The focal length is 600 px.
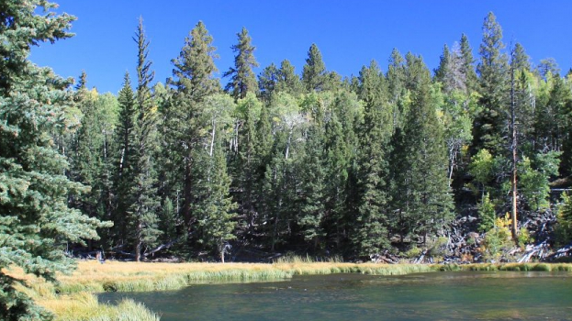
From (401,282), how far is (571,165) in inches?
1228

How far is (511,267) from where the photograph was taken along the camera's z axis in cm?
4023

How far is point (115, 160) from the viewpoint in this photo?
61217 millimetres

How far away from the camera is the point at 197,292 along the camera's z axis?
97.6 feet

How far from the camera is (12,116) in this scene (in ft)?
22.6

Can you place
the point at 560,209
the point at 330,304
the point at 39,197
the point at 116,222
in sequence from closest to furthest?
the point at 39,197 < the point at 330,304 < the point at 560,209 < the point at 116,222

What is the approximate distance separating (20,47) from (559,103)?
205ft

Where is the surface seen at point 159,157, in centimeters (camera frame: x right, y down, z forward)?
(-1214, -21, 5879)

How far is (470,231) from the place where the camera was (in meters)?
51.9

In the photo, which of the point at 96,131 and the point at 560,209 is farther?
the point at 96,131

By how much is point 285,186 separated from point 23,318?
170 ft

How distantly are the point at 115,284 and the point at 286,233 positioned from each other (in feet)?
98.9

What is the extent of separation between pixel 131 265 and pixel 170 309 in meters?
21.7

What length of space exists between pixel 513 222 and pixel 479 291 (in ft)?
77.1

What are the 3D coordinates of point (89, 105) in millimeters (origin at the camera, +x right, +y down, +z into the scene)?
(-22648, -6184, 71502)

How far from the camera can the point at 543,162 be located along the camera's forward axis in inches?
2103

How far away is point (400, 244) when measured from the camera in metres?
52.4

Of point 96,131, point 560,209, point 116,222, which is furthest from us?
point 96,131

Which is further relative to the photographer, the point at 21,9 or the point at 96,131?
the point at 96,131

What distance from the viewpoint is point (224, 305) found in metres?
24.0

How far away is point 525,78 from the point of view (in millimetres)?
66479

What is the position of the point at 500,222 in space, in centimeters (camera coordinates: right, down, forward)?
(1813, 524, 4925)
